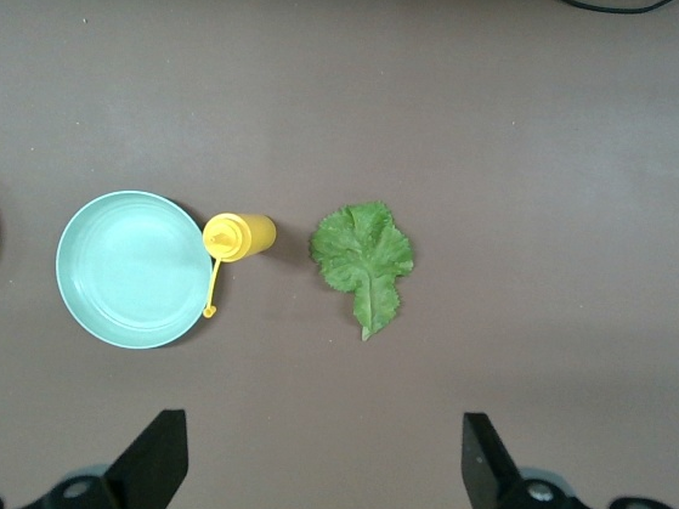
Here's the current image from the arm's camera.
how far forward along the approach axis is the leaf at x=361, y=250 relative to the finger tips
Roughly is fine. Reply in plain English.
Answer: The remaining forward travel before the fingers are even with the leaf at x=361, y=250 is 17 in.
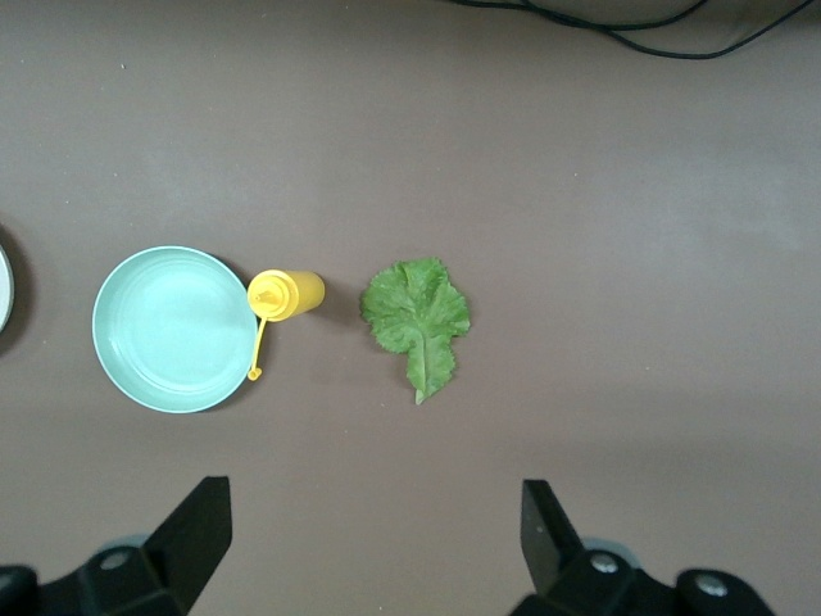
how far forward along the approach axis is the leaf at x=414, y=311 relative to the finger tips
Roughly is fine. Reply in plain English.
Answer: The remaining forward travel before the fingers are even with the leaf at x=414, y=311 is 17 in.
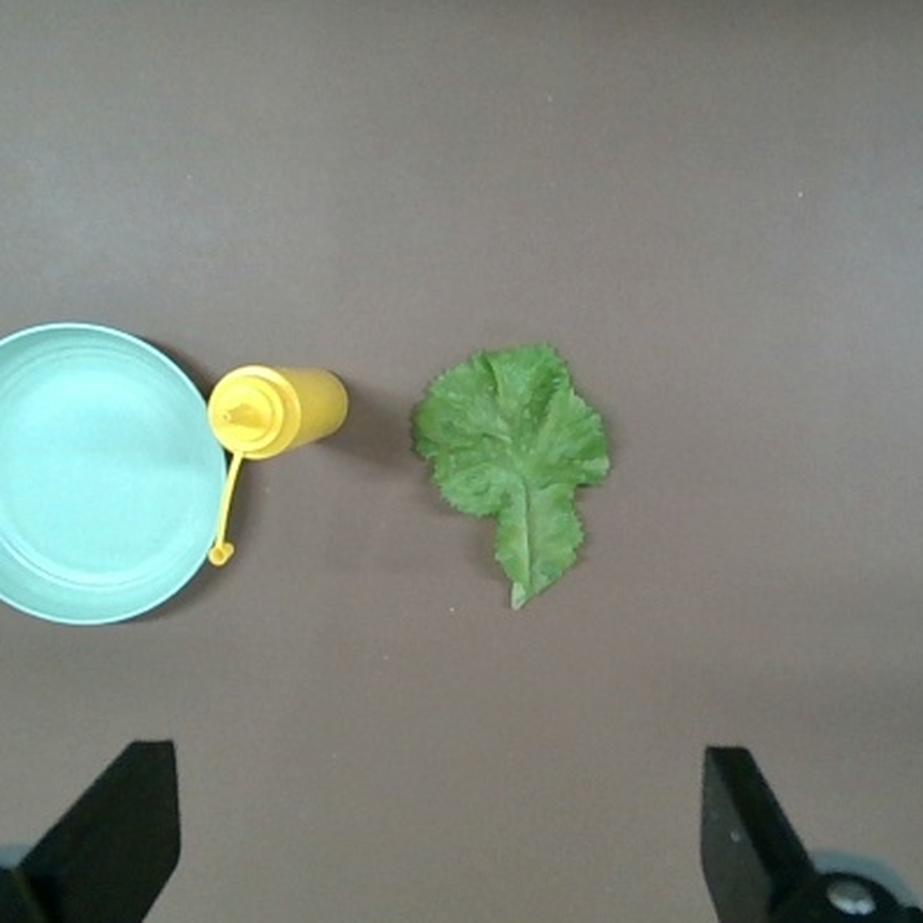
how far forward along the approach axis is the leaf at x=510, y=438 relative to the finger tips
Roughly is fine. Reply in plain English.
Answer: The remaining forward travel before the fingers are even with the leaf at x=510, y=438 is 17 in.
